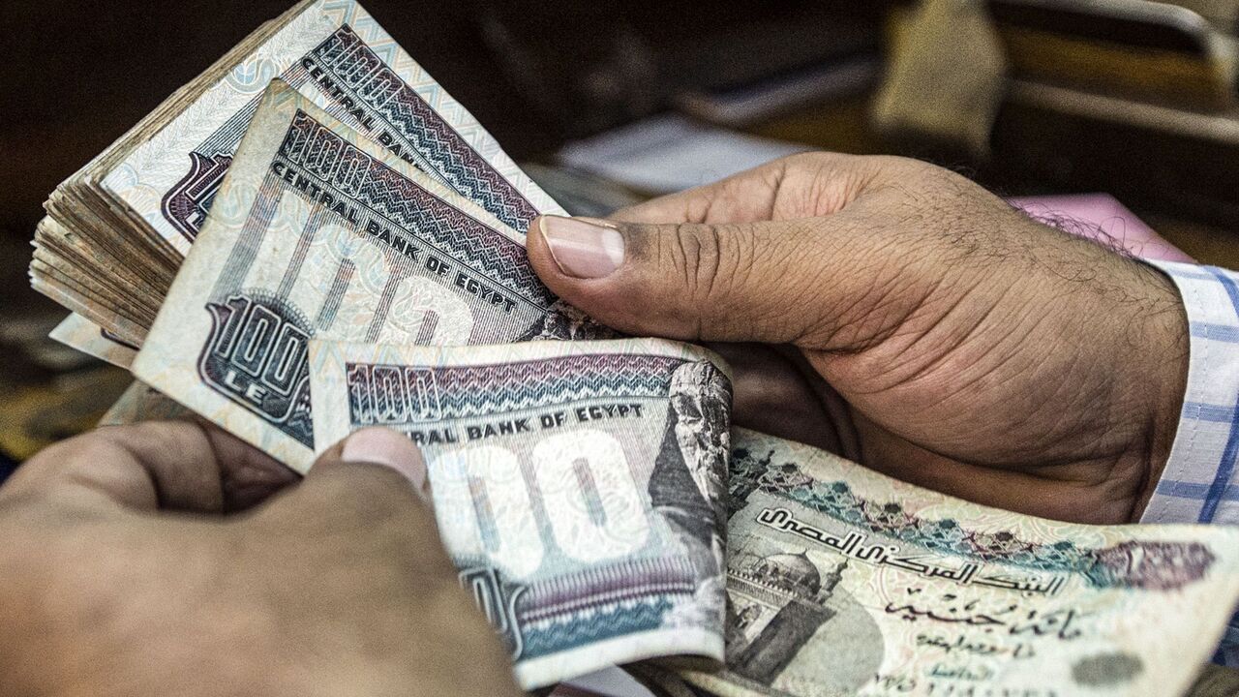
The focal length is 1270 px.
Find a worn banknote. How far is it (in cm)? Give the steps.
Position in the image: (331, 274)
Edge pixels: (153, 326), (505, 226)
Size in the image = √((505 − 153)² + (326 − 226)²) = 366 px
Actual size ≈ 8.0 cm
Depth = focal length × actual size / size in the image = 1270 × 8.0 / 366 = 27.8 cm
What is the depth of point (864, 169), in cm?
32.7
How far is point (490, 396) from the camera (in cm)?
27.8
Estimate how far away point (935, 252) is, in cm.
29.6
